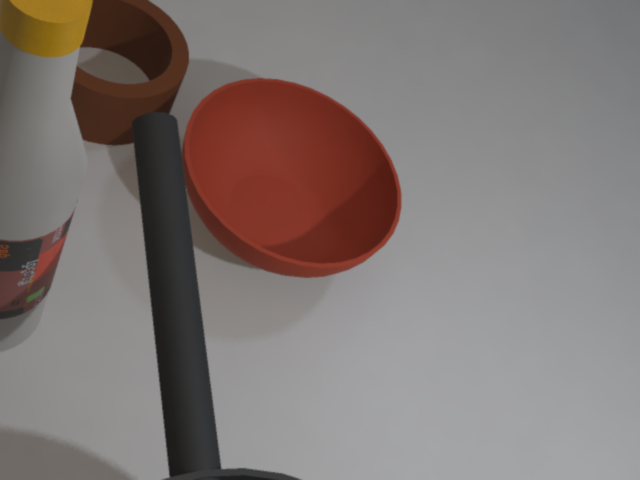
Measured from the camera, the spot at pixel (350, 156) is 60 centimeters away.
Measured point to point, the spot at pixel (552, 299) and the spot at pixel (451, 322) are 10 centimeters apart.
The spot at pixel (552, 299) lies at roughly 65 centimeters from the camera.
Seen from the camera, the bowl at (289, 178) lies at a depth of 60 centimeters.
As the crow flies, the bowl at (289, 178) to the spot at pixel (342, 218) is 5 centimeters.
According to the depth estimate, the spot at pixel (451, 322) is 59 centimeters from the camera.
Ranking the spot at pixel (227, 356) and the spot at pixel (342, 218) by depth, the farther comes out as the spot at pixel (342, 218).
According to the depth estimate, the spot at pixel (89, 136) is 55 centimeters from the camera.
